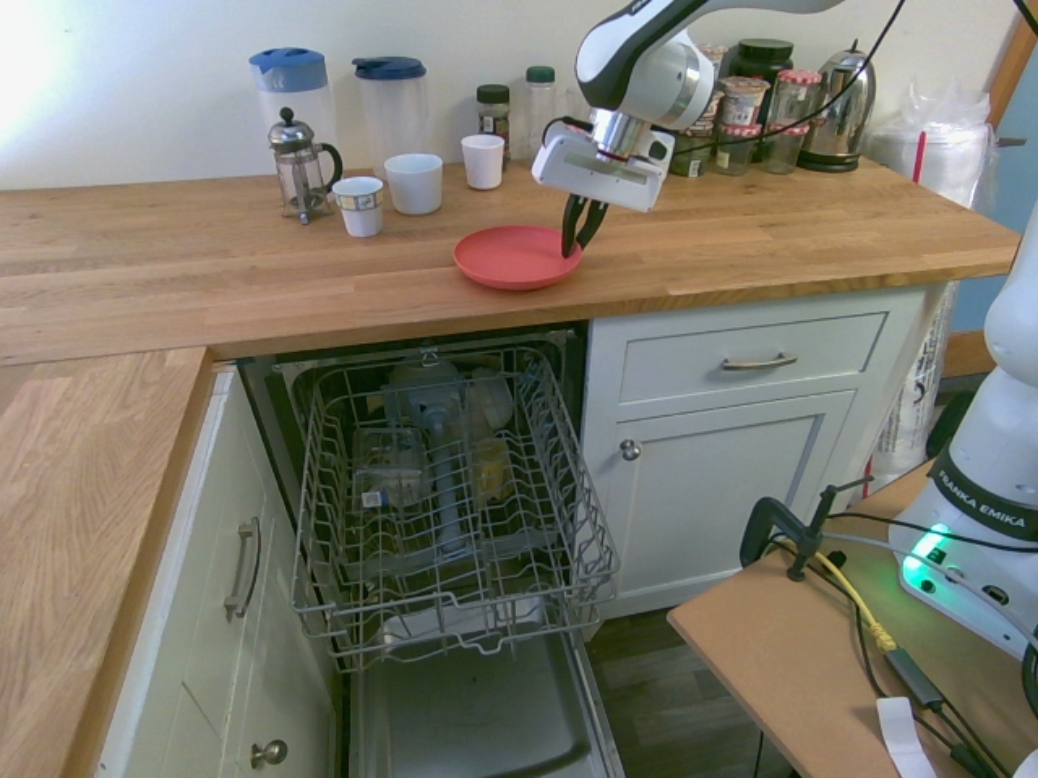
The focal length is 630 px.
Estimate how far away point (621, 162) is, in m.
0.91
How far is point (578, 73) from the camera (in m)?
0.76
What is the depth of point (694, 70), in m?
0.76
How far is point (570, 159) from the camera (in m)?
0.89
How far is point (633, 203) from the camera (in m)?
0.96
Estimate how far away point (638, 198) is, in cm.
95.6
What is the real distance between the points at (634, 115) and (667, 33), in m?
0.12
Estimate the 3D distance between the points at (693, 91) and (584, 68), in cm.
13.6
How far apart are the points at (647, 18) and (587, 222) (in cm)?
33.2
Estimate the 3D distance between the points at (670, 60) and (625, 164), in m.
0.19
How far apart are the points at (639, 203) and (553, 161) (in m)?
0.16
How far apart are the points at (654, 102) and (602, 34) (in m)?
0.10
